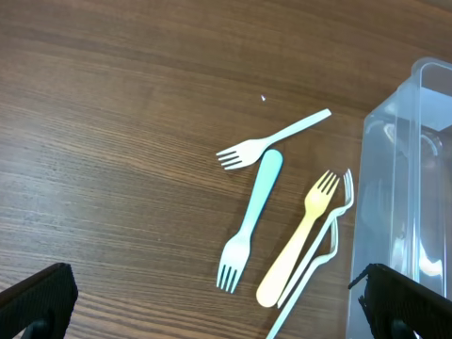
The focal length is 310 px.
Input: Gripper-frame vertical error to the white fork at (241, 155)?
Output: Move the gripper 62 mm down.
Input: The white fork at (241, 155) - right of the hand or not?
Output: Yes
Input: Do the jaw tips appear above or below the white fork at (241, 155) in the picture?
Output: The jaw tips appear below the white fork at (241, 155) in the picture.
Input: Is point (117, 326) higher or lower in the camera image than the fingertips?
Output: Point (117, 326) is lower in the camera image.
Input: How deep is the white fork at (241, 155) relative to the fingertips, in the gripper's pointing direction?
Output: 239 mm or so.
